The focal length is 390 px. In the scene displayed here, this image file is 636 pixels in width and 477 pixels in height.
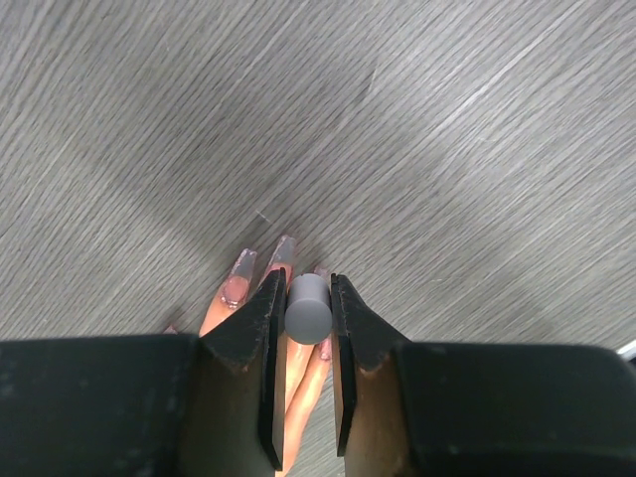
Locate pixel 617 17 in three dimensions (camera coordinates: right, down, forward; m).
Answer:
(0.107, -0.079, 0.138)

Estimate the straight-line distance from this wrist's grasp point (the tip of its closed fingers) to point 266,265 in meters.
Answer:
0.04

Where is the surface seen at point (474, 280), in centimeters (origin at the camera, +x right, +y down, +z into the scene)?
(7.3, 2.0, 18.2)

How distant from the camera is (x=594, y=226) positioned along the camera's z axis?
6.70 inches

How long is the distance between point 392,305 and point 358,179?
0.07 meters

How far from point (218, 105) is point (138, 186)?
49 mm

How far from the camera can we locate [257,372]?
0.07 meters

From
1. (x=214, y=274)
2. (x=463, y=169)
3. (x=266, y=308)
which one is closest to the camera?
(x=266, y=308)

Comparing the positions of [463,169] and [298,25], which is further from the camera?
[463,169]

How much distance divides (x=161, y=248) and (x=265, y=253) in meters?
0.05

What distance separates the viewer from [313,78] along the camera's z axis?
147 millimetres

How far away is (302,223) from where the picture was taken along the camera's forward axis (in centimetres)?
17.1

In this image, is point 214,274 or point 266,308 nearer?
point 266,308

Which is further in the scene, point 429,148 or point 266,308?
point 429,148

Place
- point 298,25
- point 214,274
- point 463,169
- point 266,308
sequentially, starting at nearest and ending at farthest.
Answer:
point 266,308
point 298,25
point 463,169
point 214,274

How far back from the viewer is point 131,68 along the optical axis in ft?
0.48

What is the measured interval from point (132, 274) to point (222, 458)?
0.15m

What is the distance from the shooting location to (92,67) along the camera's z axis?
14.6 cm

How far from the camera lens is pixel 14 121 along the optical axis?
0.15 meters

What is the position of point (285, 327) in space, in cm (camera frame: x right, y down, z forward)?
(-0.9, 2.3, 10.1)

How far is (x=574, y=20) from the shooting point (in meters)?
0.14

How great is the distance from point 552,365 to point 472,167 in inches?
5.53

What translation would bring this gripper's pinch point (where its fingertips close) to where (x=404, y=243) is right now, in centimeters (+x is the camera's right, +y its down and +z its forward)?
(4.1, -1.5, 2.5)

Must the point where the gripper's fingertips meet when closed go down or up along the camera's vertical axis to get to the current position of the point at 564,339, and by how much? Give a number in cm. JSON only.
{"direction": "down", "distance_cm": 3.3}

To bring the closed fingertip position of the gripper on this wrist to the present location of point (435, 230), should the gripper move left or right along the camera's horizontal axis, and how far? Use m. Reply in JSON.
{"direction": "right", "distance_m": 0.054}

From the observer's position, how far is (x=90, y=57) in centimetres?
14.4

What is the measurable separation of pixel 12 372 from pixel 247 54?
137 mm
